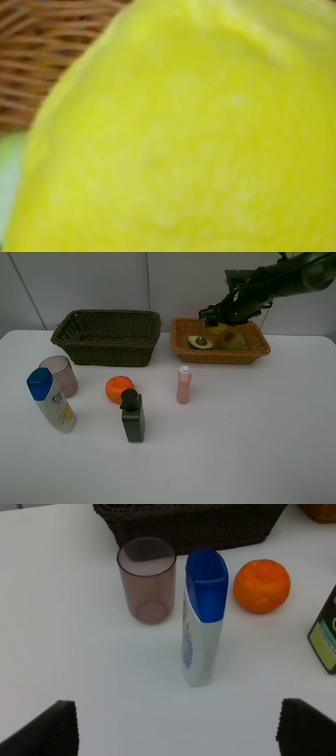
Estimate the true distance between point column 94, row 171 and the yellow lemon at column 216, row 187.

1.3 centimeters.

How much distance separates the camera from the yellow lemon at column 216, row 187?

7.8 centimeters.

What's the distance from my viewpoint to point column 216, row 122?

8.0 centimeters.

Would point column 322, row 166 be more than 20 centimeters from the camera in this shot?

Nope.

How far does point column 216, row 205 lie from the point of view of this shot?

7.8 centimeters.

